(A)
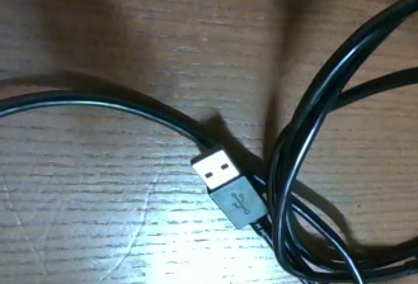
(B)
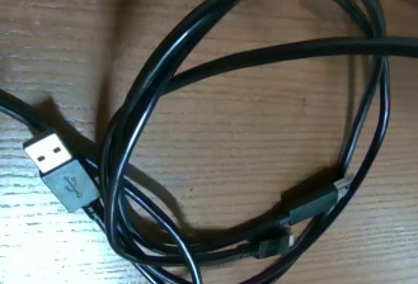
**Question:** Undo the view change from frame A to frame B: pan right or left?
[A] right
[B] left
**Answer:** [B]

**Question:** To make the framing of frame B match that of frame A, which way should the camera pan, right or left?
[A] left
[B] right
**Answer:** [A]

